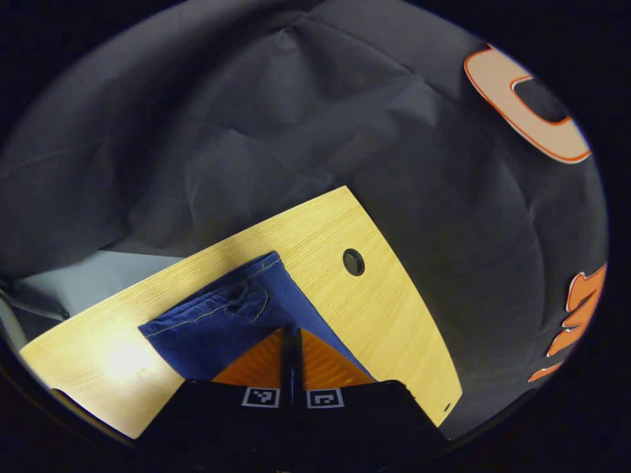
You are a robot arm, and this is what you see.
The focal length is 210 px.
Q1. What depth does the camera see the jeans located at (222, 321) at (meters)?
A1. 0.198 meters.

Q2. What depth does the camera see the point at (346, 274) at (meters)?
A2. 0.374 meters.

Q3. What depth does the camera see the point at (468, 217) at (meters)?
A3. 0.347 meters.

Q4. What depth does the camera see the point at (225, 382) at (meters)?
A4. 0.066 meters.

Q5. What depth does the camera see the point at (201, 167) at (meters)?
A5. 0.561 meters.

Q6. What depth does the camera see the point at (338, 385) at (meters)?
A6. 0.068 meters.

